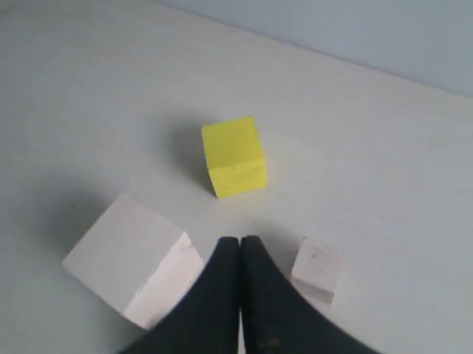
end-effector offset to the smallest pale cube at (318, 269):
right by 76 mm / down by 134 mm / forward by 176 mm
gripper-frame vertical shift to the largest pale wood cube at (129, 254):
down by 111 mm
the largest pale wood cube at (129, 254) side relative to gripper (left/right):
left
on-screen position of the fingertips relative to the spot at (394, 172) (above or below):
below
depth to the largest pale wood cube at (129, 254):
315 mm
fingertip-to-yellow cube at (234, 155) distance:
262 mm
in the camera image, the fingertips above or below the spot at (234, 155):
below
